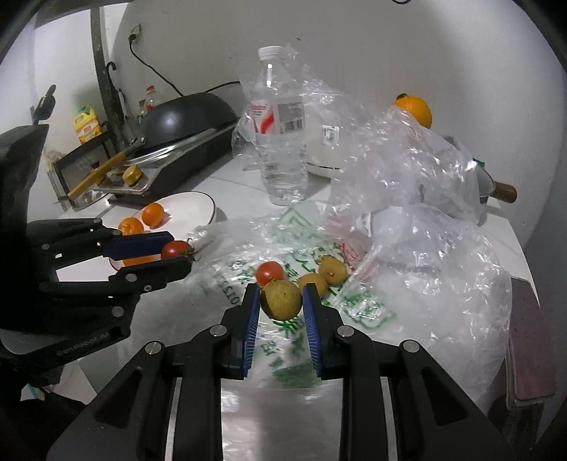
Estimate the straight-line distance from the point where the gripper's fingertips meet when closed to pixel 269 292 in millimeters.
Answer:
14

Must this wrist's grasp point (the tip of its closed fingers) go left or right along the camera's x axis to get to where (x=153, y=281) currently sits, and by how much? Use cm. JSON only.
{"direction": "left", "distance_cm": 7.9}

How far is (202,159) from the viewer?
464 millimetres

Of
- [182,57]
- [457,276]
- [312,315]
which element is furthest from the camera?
[182,57]

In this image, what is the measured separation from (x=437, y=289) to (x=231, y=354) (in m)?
0.165

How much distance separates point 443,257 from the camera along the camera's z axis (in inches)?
5.41

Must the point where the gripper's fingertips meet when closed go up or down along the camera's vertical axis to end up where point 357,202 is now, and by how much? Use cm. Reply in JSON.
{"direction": "up", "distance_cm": 6.6}

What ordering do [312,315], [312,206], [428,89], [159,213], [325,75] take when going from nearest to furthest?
[312,315] < [312,206] < [159,213] < [428,89] < [325,75]

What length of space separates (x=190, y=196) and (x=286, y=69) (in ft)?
0.786

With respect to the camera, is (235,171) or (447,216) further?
(235,171)

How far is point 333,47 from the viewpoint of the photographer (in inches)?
15.17

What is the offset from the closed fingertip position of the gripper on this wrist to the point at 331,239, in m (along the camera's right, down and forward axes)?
(0.048, -0.029, 0.077)

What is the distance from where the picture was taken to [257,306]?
0.342 feet

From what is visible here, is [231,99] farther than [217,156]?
Yes

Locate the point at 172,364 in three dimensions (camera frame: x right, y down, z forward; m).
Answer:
(-0.039, 0.048, 0.062)

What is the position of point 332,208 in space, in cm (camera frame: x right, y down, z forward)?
(5.3, -2.4, 21.9)

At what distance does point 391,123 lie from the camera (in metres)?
0.174

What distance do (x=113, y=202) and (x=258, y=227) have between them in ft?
1.603

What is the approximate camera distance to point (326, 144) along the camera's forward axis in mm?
327

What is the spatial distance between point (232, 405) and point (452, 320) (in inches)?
7.16

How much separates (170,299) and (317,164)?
0.282 metres

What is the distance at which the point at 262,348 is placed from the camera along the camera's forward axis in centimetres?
16.2

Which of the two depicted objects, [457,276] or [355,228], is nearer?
[457,276]

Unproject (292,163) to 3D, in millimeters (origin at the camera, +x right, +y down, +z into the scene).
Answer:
(16, -91, 279)

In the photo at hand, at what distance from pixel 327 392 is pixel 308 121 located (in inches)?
14.24

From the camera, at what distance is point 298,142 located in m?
0.267

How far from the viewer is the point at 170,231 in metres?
0.299
